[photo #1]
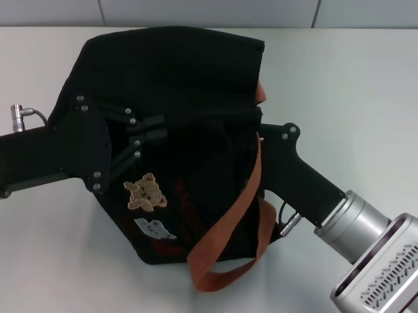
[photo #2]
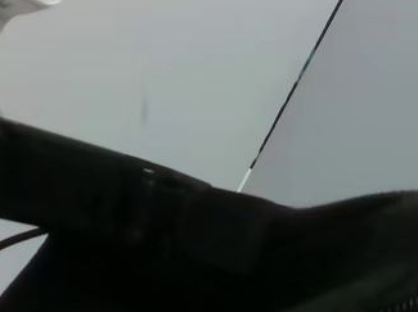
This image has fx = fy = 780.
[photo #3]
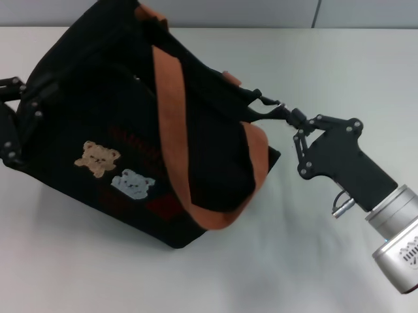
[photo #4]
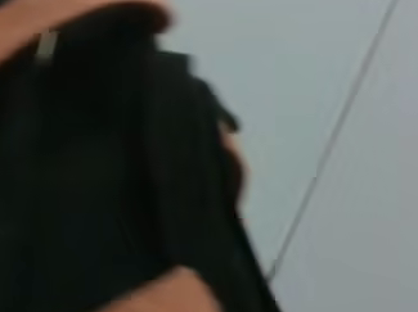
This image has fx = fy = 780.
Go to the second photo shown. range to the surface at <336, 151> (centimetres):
85.0
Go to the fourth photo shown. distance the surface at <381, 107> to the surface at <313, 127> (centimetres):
6.1
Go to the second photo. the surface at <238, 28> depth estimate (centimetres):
88.7
